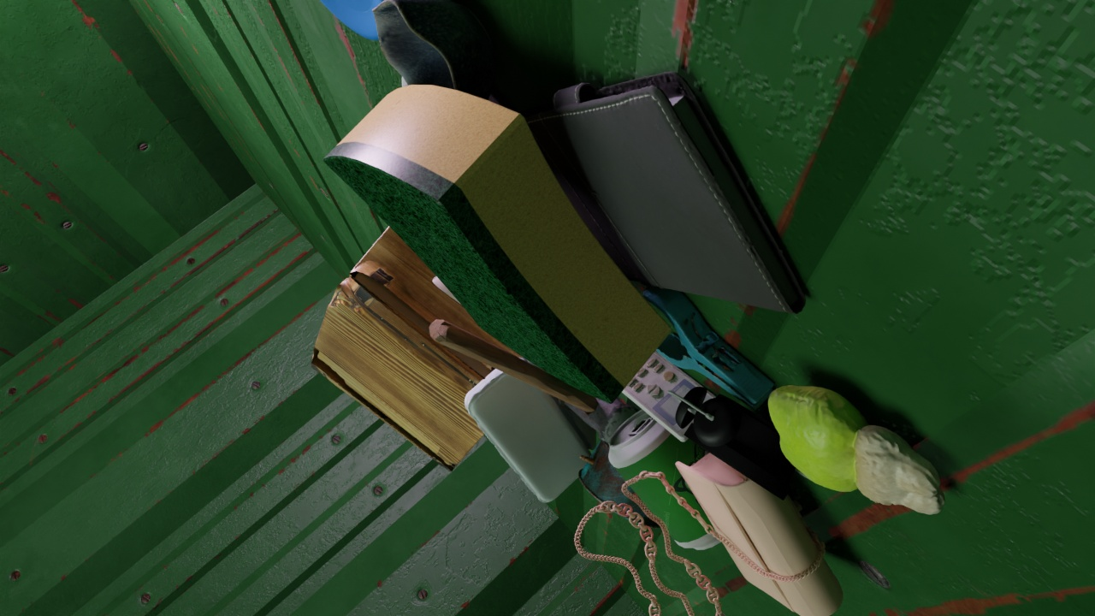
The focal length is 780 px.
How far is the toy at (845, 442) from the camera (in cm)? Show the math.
Opposite edges: (769, 395), (939, 512)
Real span across the line of sight ≈ 13.3 cm
Span in the image = √((939 - 769)² + (512 - 395)²) = 206 px
Depth = focal length × real span / span in the image = 780 × 13.3 / 206 = 50.4 cm
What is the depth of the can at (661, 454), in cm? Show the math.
Opposite edges: (618, 426), (717, 544)
Real span across the line of sight ≈ 15.9 cm
Span in the image = √((717 - 618)² + (544 - 426)²) = 154 px
Depth = focal length × real span / span in the image = 780 × 15.9 / 154 = 80.5 cm
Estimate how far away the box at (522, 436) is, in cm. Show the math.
Opposite edges: (484, 377), (576, 479)
Real span across the line of sight ≈ 17.3 cm
Span in the image = √((576 - 484)² + (479 - 377)²) = 137 px
Depth = focal length × real span / span in the image = 780 × 17.3 / 137 = 98.5 cm
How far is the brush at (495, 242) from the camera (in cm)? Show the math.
Opposite edges: (384, 97), (640, 369)
Real span across the line of sight ≈ 28.6 cm
Span in the image = √((640 - 384)² + (369 - 97)²) = 374 px
Depth = focal length × real span / span in the image = 780 × 28.6 / 374 = 59.6 cm
